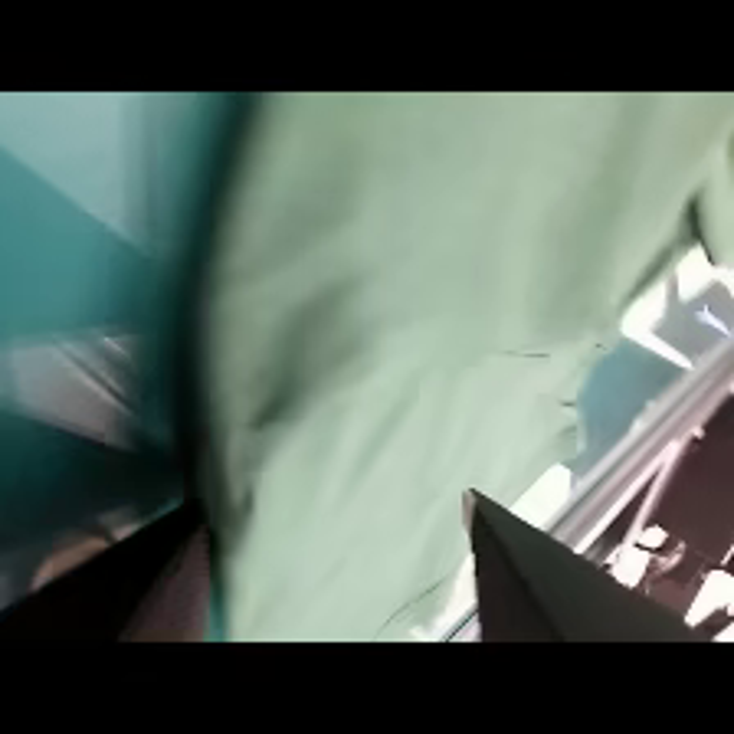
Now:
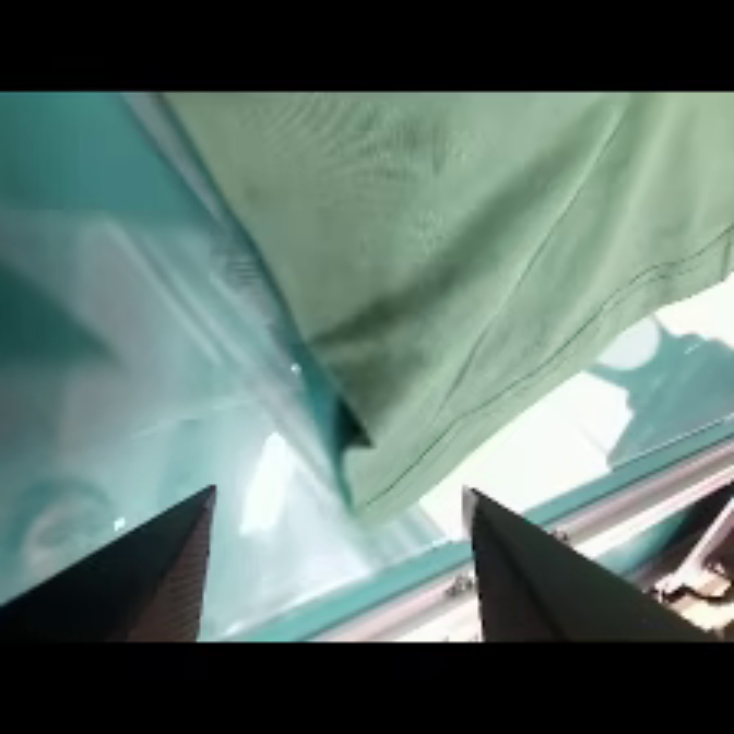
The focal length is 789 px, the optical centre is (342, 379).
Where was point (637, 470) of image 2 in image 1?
[596, 514]
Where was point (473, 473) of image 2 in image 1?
[465, 600]
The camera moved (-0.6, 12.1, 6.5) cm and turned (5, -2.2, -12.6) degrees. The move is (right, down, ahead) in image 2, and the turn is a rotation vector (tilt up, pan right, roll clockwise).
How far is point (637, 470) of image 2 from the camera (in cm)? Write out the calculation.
Same point in image 1: (596, 514)
Lens distortion: small
Without the rotation = (596, 514) rotated by (-5, 2.2, 12.6) degrees = (591, 646)
Disparity in y = 646 - 470 = 176 px
Pixels from centre = 646 - 379 = 267 px
Depth = (focal length · move down - pixels from centre · move ahead) / disparity = (789 · 12.1 - 267 · 6.5) / 176 = (9546.9 - 1735.5) / 176 = 7811.4 / 176 = 44.4 cm
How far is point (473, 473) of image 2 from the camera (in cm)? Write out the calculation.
Same point in image 1: (465, 600)
Lens distortion: small
Without the rotation = (465, 600) rotated by (-5, 2.2, 12.6) degrees = (439, 703)
Disparity in y = 703 - 473 = 230 px
Pixels from centre = 703 - 379 = 324 px
Depth = (focal length · move down - pixels from centre · move ahead) / disparity = (789 · 12.1 - 324 · 6.5) / 230 = (9546.9 - 2106) / 230 = 7440.9 / 230 = 32.4 cm
